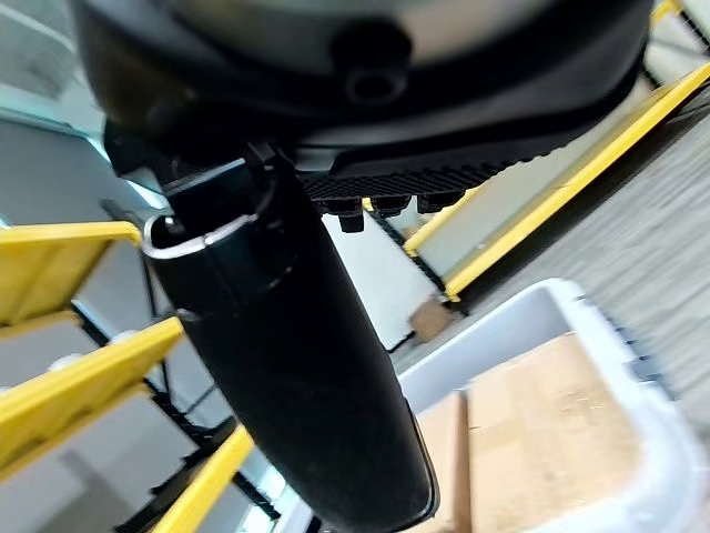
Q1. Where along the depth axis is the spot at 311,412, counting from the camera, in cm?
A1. 6.9 cm

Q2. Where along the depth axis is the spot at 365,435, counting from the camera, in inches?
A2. 3.0 in

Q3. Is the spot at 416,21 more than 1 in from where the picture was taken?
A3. yes

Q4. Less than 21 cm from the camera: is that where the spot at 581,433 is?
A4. no

